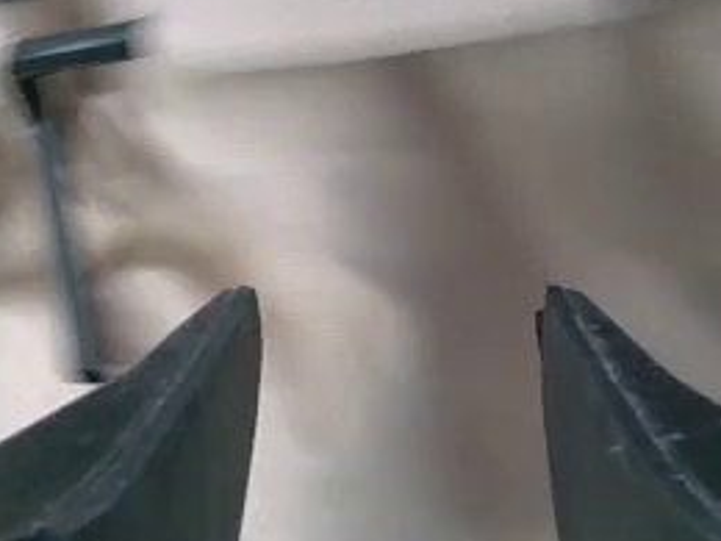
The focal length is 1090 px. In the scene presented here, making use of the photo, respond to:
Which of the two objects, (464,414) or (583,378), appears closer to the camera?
(583,378)

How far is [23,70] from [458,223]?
0.086m

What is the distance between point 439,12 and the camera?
6.18 inches

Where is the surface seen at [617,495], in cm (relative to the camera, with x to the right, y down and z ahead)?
(2.3, 2.0, 10.0)

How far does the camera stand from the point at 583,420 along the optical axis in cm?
11.9

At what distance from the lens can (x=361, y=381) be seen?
0.190 metres

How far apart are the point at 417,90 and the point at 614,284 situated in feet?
0.163

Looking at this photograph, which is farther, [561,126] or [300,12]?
[561,126]

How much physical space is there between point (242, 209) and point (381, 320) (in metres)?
0.032

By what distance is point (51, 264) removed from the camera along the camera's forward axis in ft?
0.733

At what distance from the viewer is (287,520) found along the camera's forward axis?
196mm

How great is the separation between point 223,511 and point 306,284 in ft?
0.233

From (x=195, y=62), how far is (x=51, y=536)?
117 mm

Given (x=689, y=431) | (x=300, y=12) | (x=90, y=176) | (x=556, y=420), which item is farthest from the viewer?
(x=90, y=176)

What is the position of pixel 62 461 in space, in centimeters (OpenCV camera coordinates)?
(-2.4, 1.5, 8.9)

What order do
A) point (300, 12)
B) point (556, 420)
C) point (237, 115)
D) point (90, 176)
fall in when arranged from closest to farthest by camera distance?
point (556, 420), point (300, 12), point (237, 115), point (90, 176)

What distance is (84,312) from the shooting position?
217 millimetres

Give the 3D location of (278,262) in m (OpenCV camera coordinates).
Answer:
(-0.014, -0.002, 0.194)

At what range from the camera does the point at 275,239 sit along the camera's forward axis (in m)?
0.193

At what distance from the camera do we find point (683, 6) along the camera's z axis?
17.7 cm

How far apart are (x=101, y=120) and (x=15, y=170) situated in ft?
0.099

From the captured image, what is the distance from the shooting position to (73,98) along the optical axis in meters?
0.212

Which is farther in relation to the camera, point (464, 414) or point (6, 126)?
point (6, 126)
